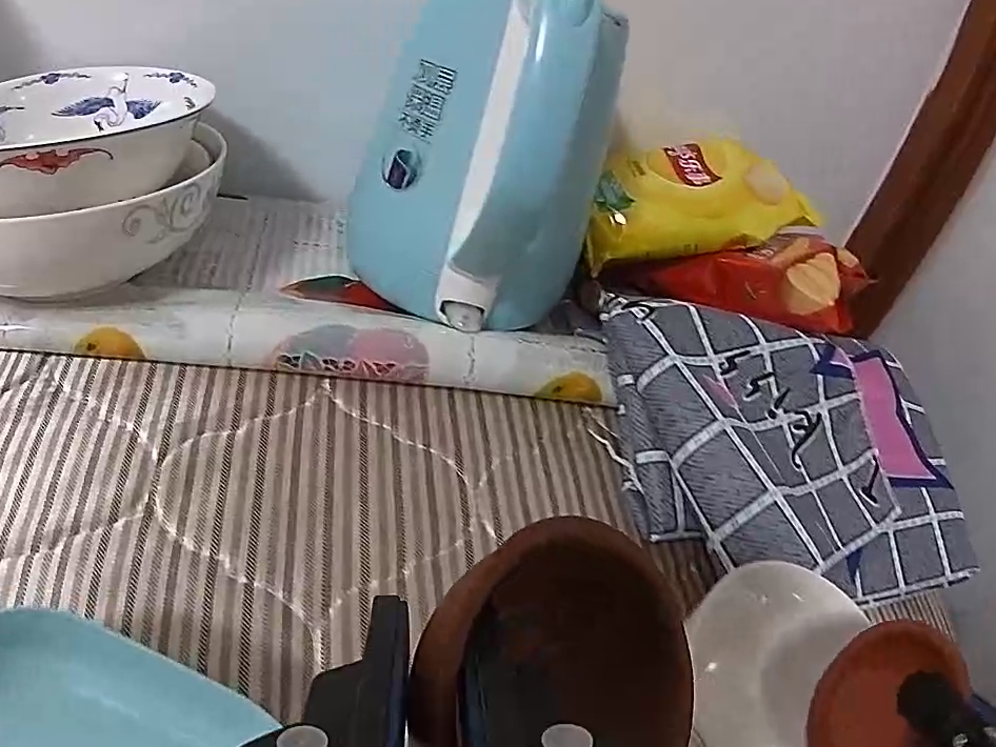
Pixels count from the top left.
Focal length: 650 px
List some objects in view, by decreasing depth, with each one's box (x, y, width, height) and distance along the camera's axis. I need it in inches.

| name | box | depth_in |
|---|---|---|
| yellow chip bag | [585, 138, 236, 137] | 15.1 |
| red chip bag | [605, 229, 265, 106] | 13.9 |
| gray plaid cloth | [602, 297, 376, 306] | 11.7 |

